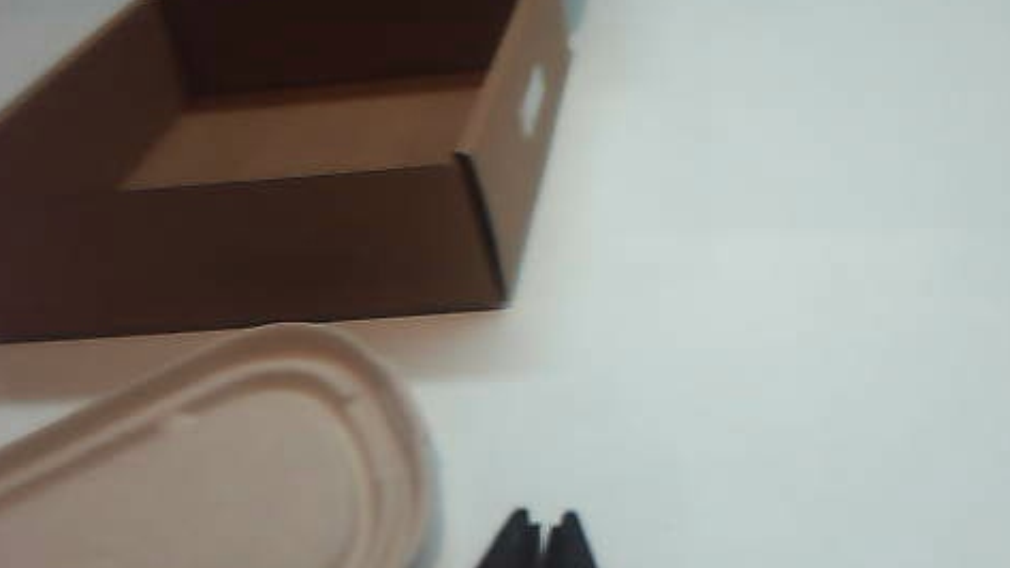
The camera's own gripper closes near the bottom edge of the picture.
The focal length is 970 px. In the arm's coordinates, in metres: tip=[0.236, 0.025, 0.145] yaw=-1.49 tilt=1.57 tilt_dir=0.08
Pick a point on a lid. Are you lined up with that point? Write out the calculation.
Lid: at (191, 534)
Spot straight below the gripper: below the image
Gap right in the image ≈ -0.138 m
Gap up in the image ≈ 0.117 m
Image right, in the arm's axes = (cos(yaw), sin(yaw)) = (cos(-1.49), sin(-1.49)) = (0.081, -0.997)
Image up, in the arm's axes = (-sin(yaw), cos(yaw)) = (0.997, 0.081)
Move = gap right * image right + gap up * image up = -0.138 * (0.081, -0.997) + 0.117 * (0.997, 0.081) = (0.105, 0.147) m
Goal = tip + move = (0.236, 0.025) + (0.105, 0.147) = (0.341, 0.172) m
Distance to move = sqrt(0.105^2 + 0.147^2) = 0.181 m
Lined up (within 0.02 m)? 0.181 >= 0.02, so no
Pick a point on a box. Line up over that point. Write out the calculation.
Box: at (306, 133)
Spot straight below the gripper: below the image
Gap right in the image ≈ -0.173 m
Gap up in the image ≈ 0.338 m
Image right, in the arm's axes = (cos(yaw), sin(yaw)) = (cos(-1.49), sin(-1.49)) = (0.081, -0.997)
Image up, in the arm's axes = (-sin(yaw), cos(yaw)) = (0.997, 0.081)
Move = gap right * image right + gap up * image up = -0.173 * (0.081, -0.997) + 0.338 * (0.997, 0.081) = (0.323, 0.200) m
Goal = tip + move = (0.236, 0.025) + (0.323, 0.200) = (0.559, 0.225) m
Distance to move = sqrt(0.323^2 + 0.200^2) = 0.380 m
Lined up before moving (within 0.02 m)? 0.380 >= 0.02, so no
